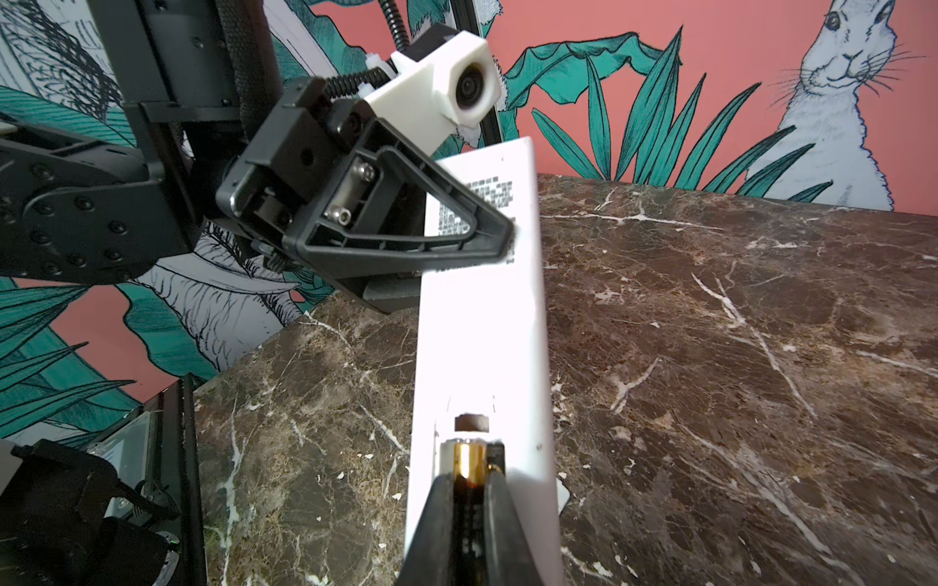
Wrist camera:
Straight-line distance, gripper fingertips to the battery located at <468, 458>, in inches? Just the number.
0.6
